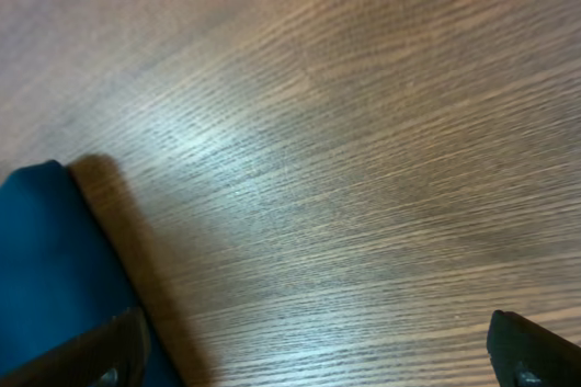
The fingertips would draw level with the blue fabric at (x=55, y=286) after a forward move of 4 inches.
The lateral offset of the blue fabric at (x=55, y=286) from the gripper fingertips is 6 inches left.
